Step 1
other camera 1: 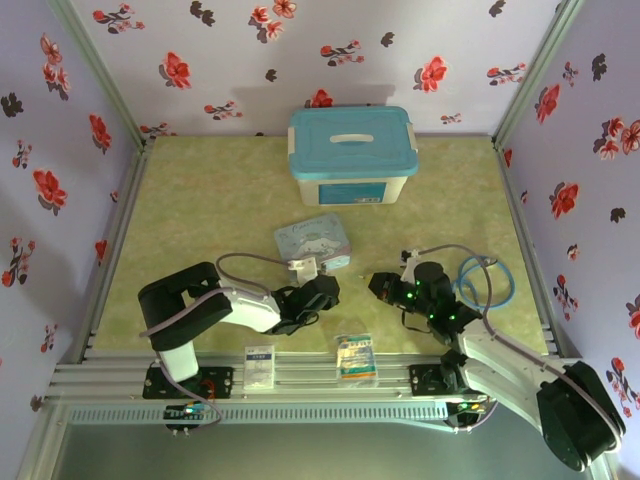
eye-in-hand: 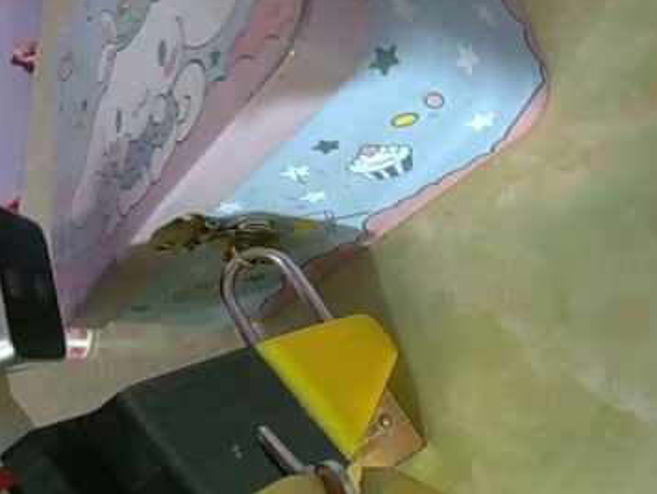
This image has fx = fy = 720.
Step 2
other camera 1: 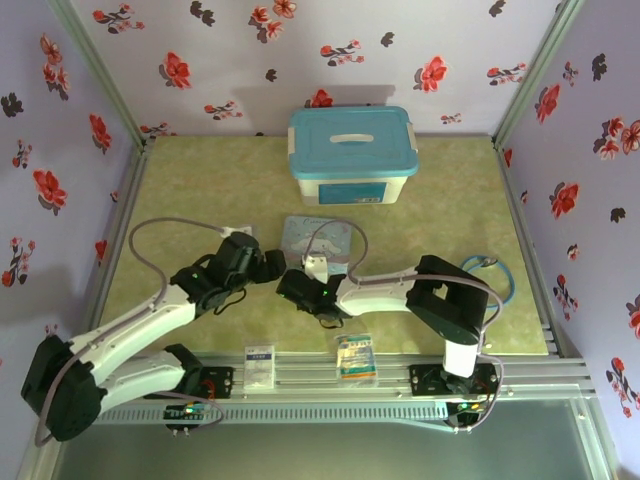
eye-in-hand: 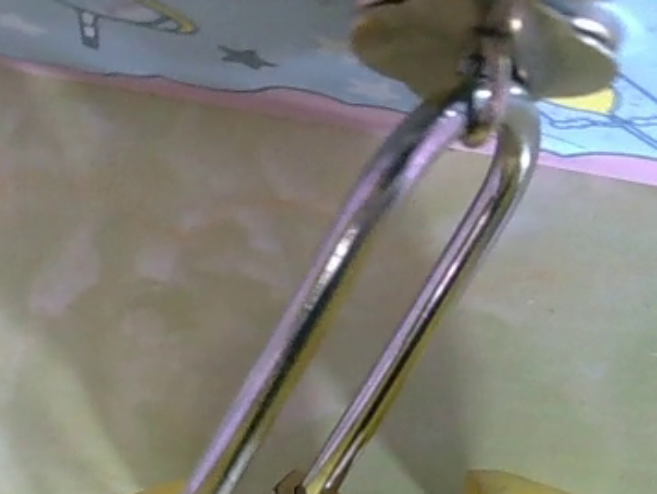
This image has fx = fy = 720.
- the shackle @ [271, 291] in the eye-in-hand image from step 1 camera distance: 0.264 m
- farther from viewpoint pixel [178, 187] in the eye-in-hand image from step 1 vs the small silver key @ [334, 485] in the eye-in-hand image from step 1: Pixel [178, 187] in the eye-in-hand image from step 1
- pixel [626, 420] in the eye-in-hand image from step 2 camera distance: 0.097 m
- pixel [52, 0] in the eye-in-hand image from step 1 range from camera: 0.678 m
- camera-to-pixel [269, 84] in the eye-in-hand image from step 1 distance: 0.148 m
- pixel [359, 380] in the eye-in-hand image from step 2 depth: 0.102 m
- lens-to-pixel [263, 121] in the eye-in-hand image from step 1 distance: 0.157 m
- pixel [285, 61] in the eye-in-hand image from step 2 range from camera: 0.083 m
